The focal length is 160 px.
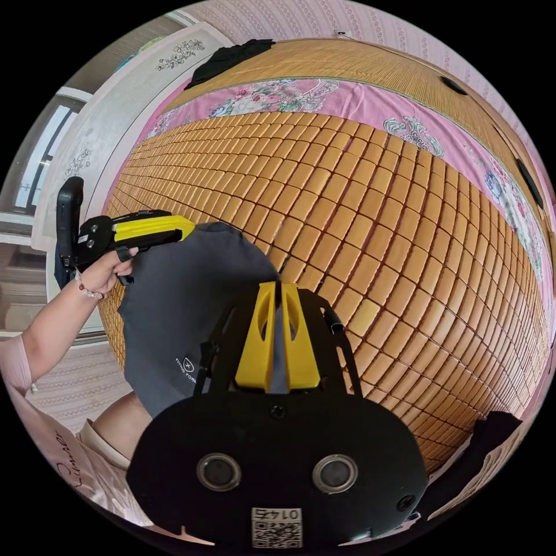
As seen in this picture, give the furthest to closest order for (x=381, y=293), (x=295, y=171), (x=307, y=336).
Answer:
(x=295, y=171) → (x=381, y=293) → (x=307, y=336)

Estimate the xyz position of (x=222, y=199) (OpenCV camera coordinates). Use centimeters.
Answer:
(-8.1, -11.9, 20.5)

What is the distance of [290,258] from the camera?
0.170 metres

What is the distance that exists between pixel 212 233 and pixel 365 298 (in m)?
0.195

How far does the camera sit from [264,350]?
7.0 cm

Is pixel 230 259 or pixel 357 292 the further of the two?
pixel 230 259

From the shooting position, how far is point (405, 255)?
5.19 inches

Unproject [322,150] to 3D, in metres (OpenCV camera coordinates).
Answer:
(0.055, -0.168, 0.161)

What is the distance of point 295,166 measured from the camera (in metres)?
0.172

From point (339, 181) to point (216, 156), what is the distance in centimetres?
21.8

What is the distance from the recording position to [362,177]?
146 mm

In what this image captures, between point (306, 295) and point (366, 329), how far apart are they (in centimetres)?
8.8

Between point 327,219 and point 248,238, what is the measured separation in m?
0.093

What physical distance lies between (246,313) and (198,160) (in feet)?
1.050

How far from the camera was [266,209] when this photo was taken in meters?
0.181

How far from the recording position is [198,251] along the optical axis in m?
0.207

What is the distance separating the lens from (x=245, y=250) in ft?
0.596

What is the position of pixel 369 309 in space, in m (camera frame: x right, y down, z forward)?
(0.088, 0.025, 0.142)

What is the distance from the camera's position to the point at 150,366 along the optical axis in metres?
0.255

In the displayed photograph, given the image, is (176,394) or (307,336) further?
(176,394)

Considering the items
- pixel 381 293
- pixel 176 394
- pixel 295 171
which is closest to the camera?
pixel 381 293

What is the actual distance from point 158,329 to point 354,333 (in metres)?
0.315

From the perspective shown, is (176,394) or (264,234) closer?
(264,234)
